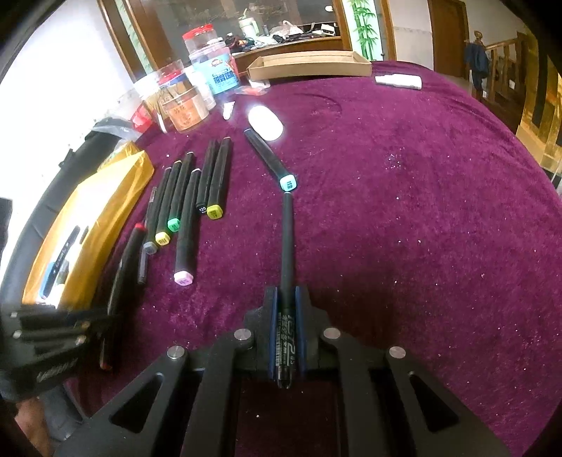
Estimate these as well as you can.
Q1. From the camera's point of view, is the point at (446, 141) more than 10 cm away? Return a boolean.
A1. True

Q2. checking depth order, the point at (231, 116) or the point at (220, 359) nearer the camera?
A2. The point at (220, 359)

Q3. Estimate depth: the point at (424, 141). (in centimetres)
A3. 19.2 cm

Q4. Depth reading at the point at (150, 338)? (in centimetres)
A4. 13.2 cm

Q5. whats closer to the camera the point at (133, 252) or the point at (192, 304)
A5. The point at (192, 304)

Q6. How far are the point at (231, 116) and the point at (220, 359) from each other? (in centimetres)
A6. 40.8 cm

